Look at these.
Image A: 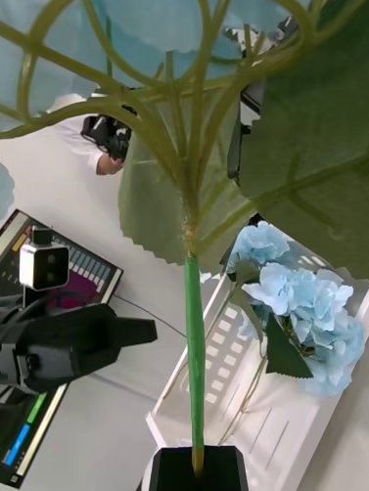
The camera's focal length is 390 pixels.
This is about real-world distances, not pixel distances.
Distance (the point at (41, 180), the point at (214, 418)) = 5.2 feet
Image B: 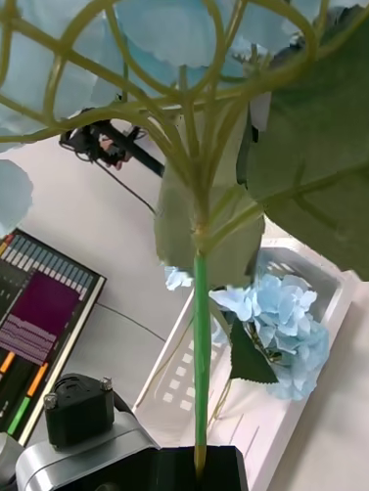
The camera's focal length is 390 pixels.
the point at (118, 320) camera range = 6.8 feet
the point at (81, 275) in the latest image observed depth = 6.3 feet
